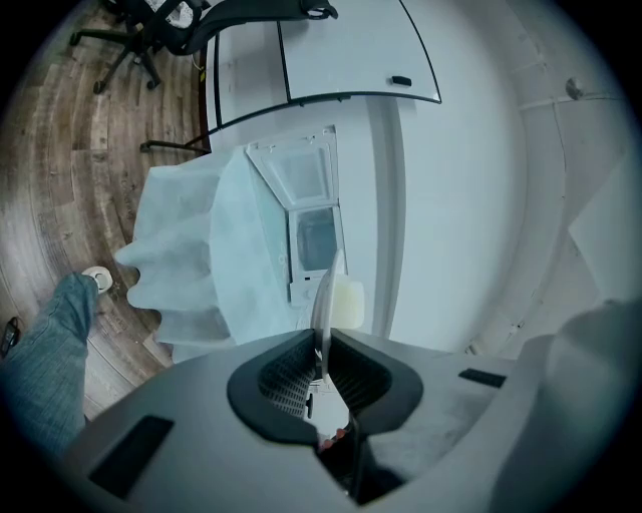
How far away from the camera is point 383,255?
1.26m

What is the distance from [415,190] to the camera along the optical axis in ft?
2.95

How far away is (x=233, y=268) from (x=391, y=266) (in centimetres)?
130.1

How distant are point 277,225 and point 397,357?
58.8 cm

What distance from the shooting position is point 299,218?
71.9 centimetres

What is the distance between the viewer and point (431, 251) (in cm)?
108.2

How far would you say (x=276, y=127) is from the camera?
849mm

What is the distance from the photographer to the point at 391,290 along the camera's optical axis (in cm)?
137.9

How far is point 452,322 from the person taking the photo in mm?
1442

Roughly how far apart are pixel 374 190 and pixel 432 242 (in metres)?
0.62

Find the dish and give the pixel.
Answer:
(323,296)

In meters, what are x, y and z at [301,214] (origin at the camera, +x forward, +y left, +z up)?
(0.708, 0.099, 0.200)

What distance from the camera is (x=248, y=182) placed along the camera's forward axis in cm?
37.2

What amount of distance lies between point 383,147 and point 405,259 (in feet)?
2.82

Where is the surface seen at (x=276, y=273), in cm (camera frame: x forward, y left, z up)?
(53.2, 16.5, -6.0)

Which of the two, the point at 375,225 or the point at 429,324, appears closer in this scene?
the point at 375,225

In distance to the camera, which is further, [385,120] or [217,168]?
[385,120]

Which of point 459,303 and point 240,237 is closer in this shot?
point 240,237
